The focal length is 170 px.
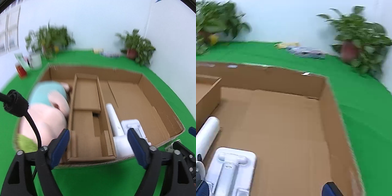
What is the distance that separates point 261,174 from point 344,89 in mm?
487

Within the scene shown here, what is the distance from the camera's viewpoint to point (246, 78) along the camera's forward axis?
43.6cm

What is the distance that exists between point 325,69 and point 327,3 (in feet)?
1.853

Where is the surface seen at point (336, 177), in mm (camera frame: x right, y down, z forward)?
(68, 114, 225)

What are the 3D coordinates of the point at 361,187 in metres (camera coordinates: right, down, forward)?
(0.081, 0.093, 0.157)

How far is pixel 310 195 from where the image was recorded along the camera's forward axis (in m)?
0.210

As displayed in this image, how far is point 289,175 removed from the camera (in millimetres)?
234

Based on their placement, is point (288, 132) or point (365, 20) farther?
point (365, 20)

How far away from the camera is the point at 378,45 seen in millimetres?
848

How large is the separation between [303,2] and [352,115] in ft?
2.912

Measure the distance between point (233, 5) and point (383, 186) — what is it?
3.961 feet

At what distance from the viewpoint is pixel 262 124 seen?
0.328m

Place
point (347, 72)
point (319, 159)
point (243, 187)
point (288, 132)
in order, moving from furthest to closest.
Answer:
point (347, 72)
point (288, 132)
point (319, 159)
point (243, 187)

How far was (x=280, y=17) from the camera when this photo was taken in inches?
41.70

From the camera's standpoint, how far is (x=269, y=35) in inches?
44.17

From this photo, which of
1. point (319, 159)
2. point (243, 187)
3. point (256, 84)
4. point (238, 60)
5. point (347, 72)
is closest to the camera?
point (243, 187)

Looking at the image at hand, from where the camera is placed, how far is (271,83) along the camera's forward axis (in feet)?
1.457

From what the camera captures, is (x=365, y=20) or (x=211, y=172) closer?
(x=211, y=172)

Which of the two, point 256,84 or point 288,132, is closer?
point 288,132

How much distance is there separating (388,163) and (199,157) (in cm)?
36.8

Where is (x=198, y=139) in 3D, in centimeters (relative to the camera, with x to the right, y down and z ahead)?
(-13.9, 5.8, 21.2)

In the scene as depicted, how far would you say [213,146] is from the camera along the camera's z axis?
0.253 meters

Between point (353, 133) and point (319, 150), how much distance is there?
12.6 centimetres
